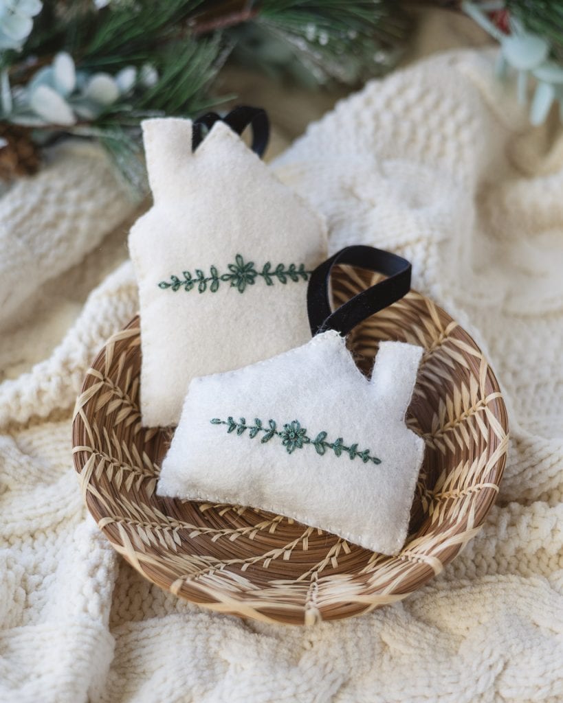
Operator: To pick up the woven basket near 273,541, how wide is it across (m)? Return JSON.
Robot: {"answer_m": 0.16}
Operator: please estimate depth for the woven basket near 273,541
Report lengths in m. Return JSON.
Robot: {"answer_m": 0.43}
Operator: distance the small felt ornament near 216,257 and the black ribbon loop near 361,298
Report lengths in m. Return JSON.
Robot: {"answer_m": 0.06}
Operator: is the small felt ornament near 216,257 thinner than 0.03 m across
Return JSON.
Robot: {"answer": false}
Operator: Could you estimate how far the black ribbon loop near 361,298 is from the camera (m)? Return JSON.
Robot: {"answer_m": 0.43}
